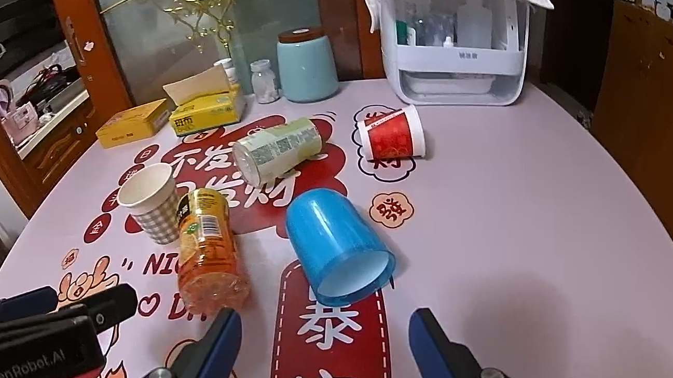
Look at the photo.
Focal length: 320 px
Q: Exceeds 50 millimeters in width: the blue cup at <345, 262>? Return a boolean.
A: true
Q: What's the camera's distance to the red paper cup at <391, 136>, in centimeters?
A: 37.2 centimeters
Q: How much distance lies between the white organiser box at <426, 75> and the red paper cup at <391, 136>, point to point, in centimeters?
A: 19.5 centimeters
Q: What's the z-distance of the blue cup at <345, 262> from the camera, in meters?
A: 0.243 meters
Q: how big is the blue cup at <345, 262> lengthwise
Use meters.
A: 0.109 meters
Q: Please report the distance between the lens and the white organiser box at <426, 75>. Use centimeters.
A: 46.9 centimeters
